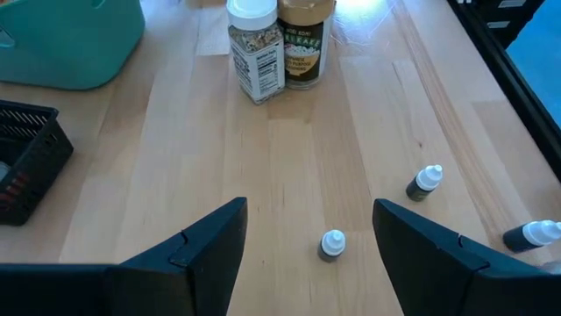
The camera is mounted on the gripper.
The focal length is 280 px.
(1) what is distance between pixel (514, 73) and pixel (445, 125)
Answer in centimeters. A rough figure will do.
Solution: 13 cm
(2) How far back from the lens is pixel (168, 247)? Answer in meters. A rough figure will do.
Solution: 0.07 m
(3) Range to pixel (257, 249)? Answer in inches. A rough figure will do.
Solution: 10 in
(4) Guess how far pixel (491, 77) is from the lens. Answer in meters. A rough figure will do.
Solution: 0.35 m
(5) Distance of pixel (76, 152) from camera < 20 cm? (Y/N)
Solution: N
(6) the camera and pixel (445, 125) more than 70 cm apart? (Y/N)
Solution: N
